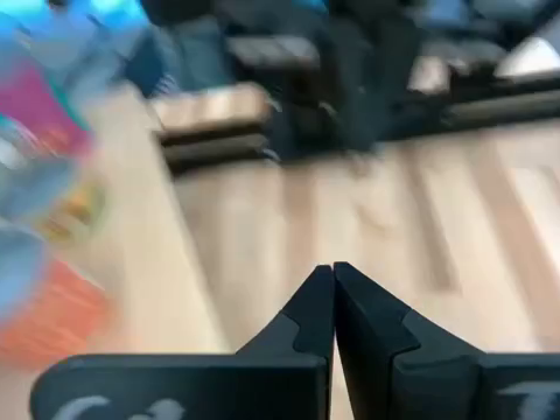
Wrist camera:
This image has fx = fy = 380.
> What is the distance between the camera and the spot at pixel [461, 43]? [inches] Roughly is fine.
Approx. 9 in.
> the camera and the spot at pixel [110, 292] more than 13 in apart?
No.
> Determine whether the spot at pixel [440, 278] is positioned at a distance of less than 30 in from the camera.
Yes.
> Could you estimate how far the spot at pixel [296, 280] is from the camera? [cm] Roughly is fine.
Approx. 38 cm.
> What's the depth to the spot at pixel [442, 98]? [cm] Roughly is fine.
Approx. 44 cm.
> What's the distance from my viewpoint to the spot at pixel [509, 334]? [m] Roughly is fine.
Approx. 0.31 m.
